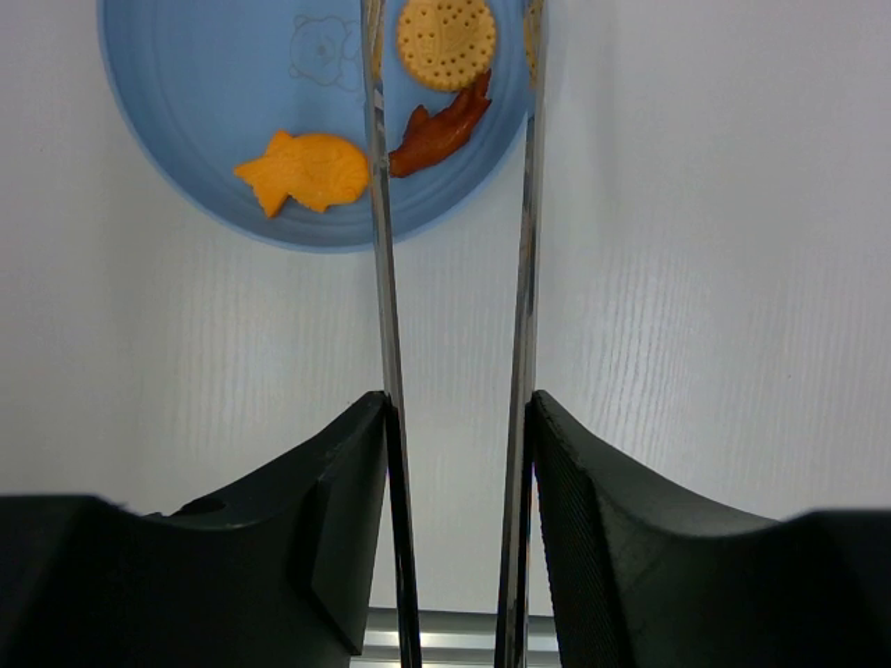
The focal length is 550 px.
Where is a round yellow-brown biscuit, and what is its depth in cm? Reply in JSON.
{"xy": [443, 35], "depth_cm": 25.3}
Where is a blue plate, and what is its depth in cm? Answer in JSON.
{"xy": [209, 77], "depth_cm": 26.1}
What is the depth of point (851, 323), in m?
0.29
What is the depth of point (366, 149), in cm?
26.5
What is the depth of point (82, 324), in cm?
28.0
